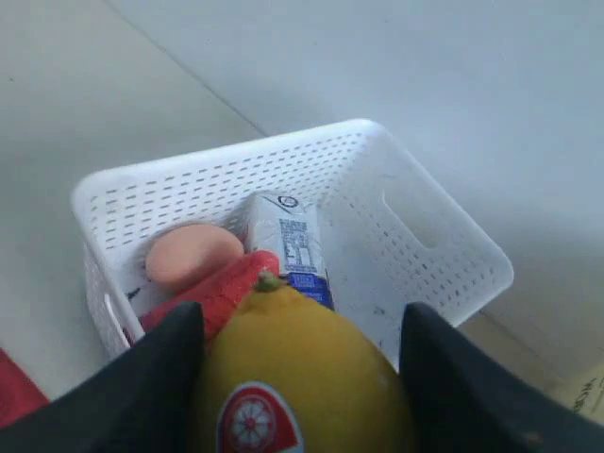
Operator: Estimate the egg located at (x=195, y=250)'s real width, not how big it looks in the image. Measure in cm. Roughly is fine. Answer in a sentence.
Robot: The egg located at (x=195, y=250) has a width of 3cm.
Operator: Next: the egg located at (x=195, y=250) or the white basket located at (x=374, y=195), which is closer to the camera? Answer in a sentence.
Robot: In the comparison between the egg located at (x=195, y=250) and the white basket located at (x=374, y=195), the closer to the camera is the egg.
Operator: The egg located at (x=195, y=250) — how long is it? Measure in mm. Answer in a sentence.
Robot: The longest visible dimension of the egg located at (x=195, y=250) is 50mm.
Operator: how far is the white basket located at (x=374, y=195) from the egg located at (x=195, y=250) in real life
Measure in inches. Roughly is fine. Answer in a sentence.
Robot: The distance of the egg located at (x=195, y=250) from the white basket located at (x=374, y=195) is about 6in.
